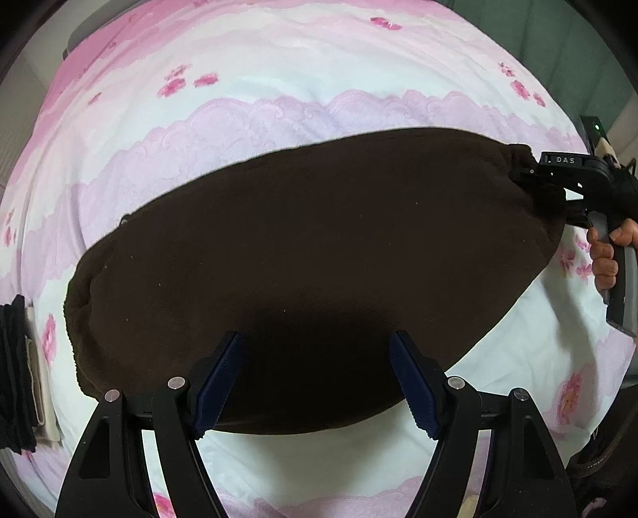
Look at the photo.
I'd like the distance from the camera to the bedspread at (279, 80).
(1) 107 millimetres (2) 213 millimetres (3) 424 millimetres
2
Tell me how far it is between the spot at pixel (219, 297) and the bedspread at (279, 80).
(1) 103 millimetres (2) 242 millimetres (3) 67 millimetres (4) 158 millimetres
2
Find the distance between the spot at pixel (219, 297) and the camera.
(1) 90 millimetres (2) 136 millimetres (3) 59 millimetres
2
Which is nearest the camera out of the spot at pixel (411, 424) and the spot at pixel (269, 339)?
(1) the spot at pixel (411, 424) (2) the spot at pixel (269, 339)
2
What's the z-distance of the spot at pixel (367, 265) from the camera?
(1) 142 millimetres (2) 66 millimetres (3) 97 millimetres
1
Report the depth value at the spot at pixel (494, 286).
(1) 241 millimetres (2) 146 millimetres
2
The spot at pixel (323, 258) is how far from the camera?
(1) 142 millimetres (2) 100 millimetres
1
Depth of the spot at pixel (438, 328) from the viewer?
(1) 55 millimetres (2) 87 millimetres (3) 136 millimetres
3
